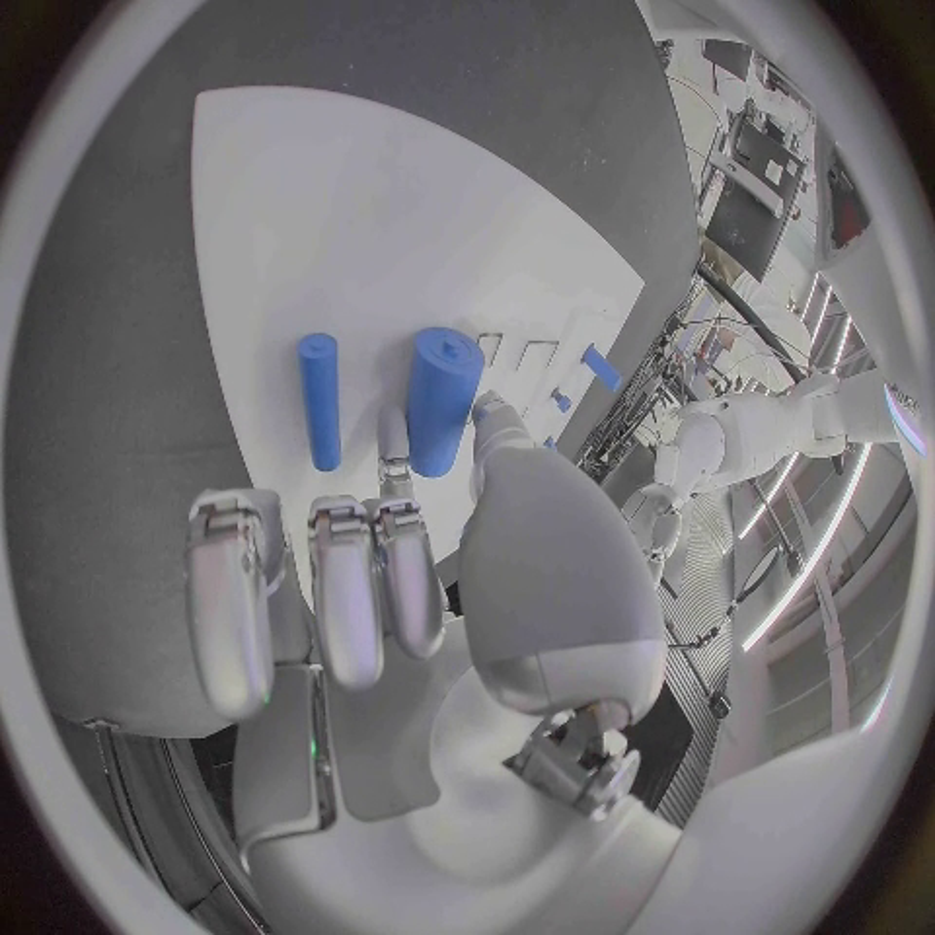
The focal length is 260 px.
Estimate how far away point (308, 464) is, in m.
0.12
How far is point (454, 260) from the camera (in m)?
0.10
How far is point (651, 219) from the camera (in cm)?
17.5
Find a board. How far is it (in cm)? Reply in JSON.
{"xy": [332, 217], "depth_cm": 6.5}
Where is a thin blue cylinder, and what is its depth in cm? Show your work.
Location: (320, 400)
Endpoints: (317, 334), (320, 470)
Span in the image = sqrt((320 - 317)^2 + (470 - 334)^2) = 136 px
True span ≈ 4.9 cm
Depth = focal length * true span / span in the image = 260 * 4.9 / 136 = 9.4 cm
